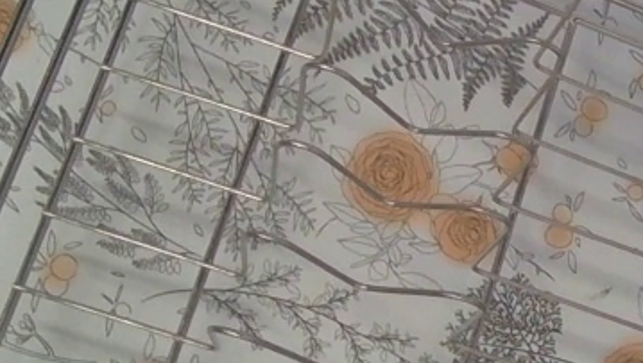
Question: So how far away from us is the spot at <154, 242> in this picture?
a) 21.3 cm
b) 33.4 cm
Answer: b

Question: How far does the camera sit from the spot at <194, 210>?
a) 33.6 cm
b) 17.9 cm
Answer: a

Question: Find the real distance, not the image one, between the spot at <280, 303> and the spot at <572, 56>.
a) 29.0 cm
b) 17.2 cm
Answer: b

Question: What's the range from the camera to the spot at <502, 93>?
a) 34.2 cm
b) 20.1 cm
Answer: a

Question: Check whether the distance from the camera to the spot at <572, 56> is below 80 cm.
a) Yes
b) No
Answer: a

